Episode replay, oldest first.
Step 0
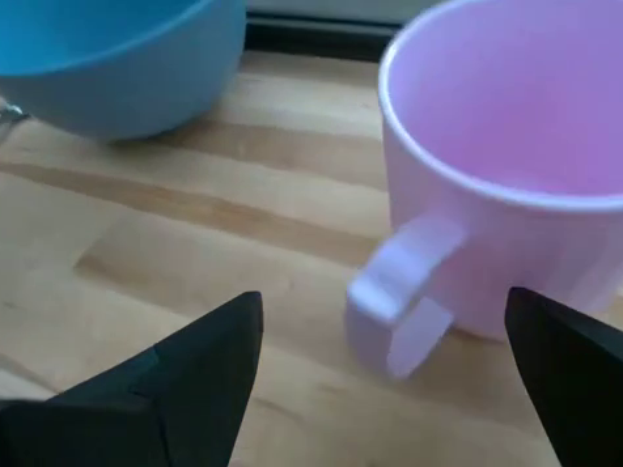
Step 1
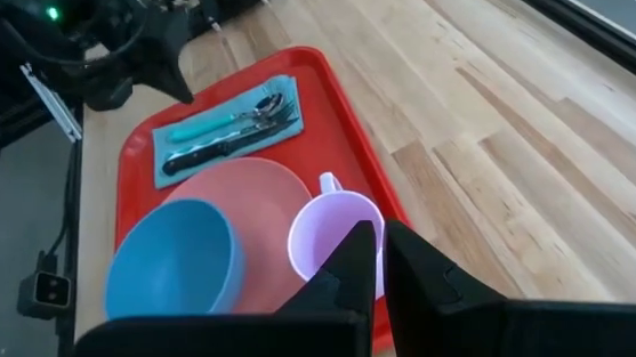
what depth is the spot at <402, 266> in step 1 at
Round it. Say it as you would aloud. seven centimetres
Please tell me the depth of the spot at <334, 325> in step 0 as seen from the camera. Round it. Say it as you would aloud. seventeen centimetres
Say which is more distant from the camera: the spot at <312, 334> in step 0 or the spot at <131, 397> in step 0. the spot at <312, 334> in step 0
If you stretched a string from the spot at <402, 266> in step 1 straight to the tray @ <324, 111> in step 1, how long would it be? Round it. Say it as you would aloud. forty-five centimetres
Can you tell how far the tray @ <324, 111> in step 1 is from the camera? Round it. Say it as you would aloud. fifty-one centimetres
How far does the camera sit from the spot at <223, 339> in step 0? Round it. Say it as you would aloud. eight centimetres
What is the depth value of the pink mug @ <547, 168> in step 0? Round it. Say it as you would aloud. sixteen centimetres
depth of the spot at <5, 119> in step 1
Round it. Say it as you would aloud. seventy-eight centimetres
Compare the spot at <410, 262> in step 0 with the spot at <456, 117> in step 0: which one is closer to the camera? the spot at <410, 262> in step 0
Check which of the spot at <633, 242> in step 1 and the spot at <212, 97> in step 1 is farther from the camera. the spot at <212, 97> in step 1
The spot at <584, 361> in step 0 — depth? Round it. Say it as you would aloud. seven centimetres
